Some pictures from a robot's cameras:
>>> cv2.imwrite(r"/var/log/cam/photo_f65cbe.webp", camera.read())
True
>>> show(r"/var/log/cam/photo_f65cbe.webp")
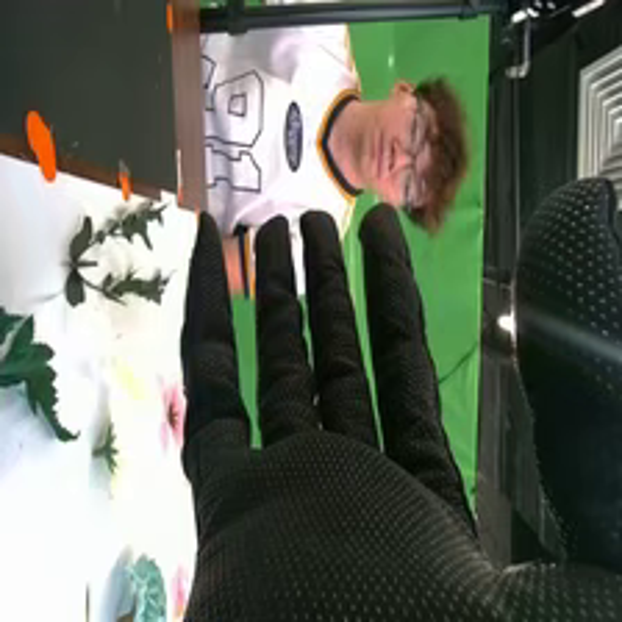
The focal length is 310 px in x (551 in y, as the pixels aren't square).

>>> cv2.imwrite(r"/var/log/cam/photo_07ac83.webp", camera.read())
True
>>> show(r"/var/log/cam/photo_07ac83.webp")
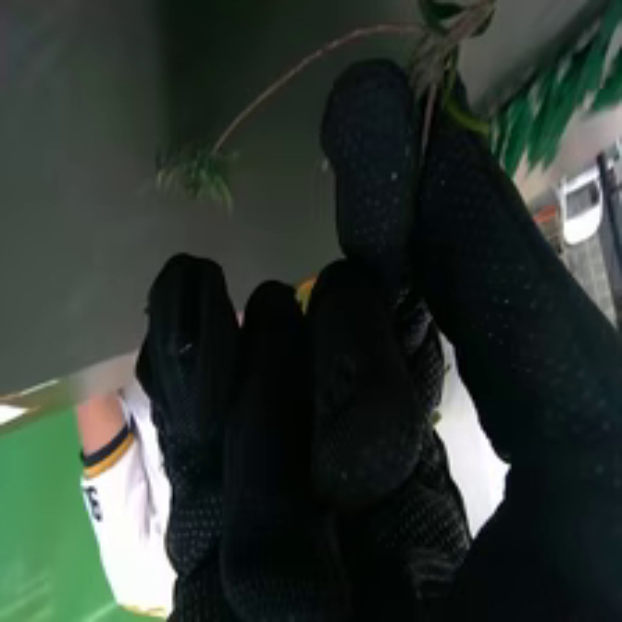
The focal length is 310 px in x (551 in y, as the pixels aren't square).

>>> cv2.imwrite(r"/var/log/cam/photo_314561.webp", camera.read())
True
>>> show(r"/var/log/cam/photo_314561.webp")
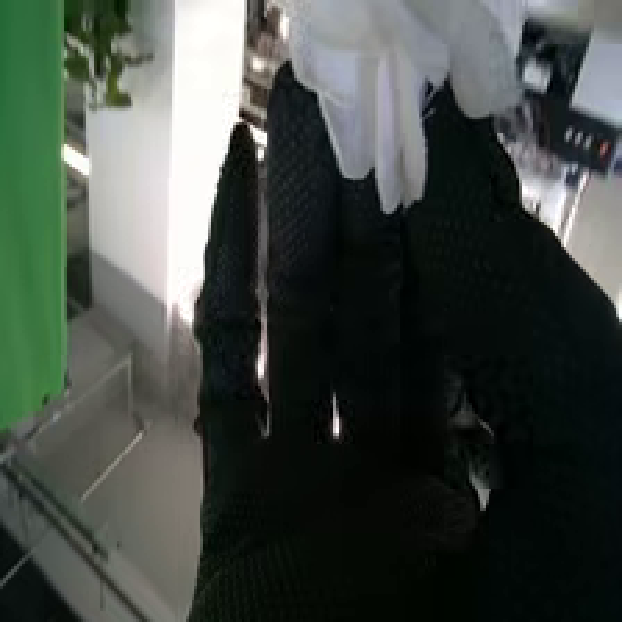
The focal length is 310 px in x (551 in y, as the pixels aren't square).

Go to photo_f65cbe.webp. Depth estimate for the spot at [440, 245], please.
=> 1400 millimetres
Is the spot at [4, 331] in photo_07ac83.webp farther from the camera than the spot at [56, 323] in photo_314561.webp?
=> No
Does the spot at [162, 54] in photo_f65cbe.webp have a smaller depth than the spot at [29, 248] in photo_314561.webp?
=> Yes
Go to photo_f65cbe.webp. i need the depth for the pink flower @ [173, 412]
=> 339 millimetres
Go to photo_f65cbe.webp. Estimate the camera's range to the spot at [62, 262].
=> 194 millimetres
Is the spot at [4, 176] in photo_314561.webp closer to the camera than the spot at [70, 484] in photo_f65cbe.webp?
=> No
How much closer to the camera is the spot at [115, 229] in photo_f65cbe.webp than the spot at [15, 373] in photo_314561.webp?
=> 808 millimetres
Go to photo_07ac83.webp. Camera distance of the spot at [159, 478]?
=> 679 millimetres
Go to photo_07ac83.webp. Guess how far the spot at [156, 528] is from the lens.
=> 678 millimetres
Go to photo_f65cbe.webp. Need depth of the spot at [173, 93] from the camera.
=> 384 millimetres
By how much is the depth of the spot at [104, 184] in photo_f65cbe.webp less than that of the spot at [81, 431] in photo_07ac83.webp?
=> 369 millimetres
